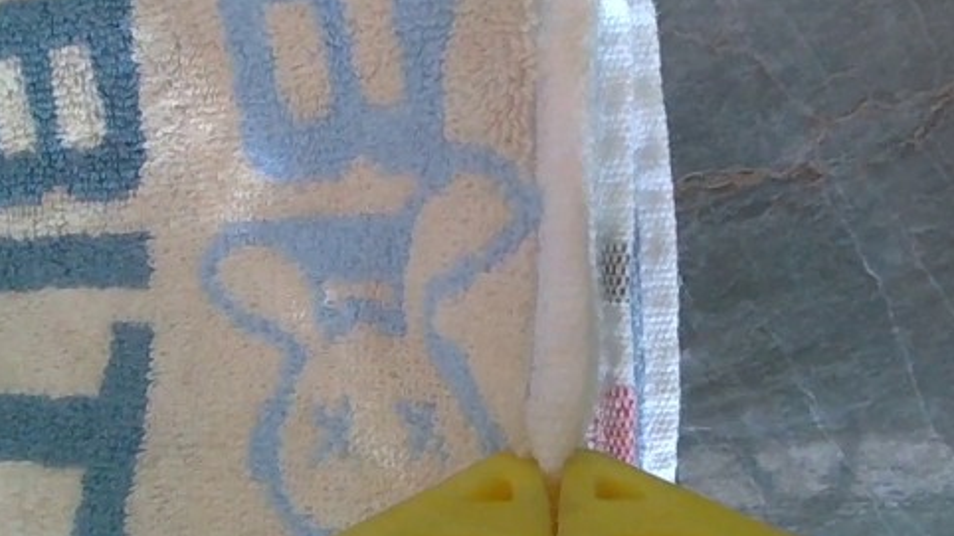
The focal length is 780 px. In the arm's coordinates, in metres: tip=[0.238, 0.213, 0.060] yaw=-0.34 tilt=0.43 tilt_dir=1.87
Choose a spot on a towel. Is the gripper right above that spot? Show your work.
Towel: pixel (313, 186)
Where the gripper would land: (628, 371)
Error right in the picture ≈ -0.042 m
Error up in the picture ≈ 0.035 m
Picture right, in the arm's axes = (cos(yaw), sin(yaw)) = (cos(-0.34), sin(-0.34)) = (0.943, -0.333)
Picture up, in the arm's axes = (-sin(yaw), cos(yaw)) = (0.333, 0.943)
Move = error right × picture right + error up × picture up = -0.042 × (0.943, -0.333) + 0.035 × (0.333, 0.943) = (-0.028, 0.047) m
Goal = tip + move = (0.238, 0.213) + (-0.028, 0.047) = (0.210, 0.260) m
Length of the move = √((-0.028)² + 0.047²) = 0.055 m
Lined up (within 0.02 m)? 0.055 ≥ 0.02, so no
